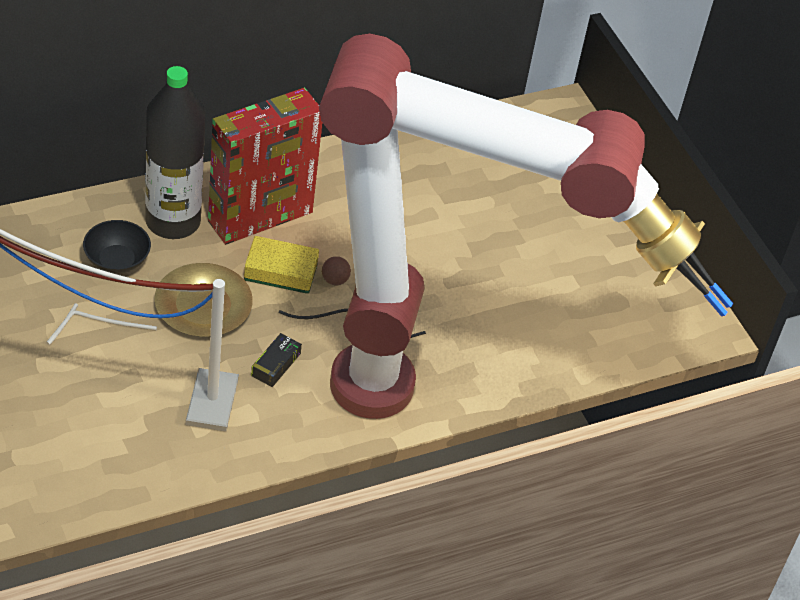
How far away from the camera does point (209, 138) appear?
3331mm

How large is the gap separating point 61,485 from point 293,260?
52.6 cm

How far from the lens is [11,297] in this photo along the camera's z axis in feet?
9.36

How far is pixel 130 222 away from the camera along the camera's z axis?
9.628ft

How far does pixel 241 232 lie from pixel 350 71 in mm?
682

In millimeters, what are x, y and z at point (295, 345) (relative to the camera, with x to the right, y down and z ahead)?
(-156, 68, 2820)

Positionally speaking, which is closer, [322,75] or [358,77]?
[358,77]

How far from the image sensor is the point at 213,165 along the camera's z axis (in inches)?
114.05

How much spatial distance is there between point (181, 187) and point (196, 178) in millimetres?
27

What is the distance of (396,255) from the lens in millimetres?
2565

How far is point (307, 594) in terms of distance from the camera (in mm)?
2517

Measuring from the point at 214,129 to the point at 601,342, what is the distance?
0.68 metres

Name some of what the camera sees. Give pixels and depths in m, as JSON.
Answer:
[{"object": "plate", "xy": [201, 317], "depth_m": 2.863}, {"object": "bottle", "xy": [174, 158], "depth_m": 2.835}]

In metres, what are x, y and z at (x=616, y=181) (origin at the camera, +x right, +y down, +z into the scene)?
(0.275, -0.151, 2.397)

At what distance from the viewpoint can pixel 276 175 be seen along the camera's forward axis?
9.576ft

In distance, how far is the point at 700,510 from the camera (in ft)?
9.19

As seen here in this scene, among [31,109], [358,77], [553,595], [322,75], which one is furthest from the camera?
[322,75]

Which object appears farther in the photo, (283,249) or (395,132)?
(283,249)
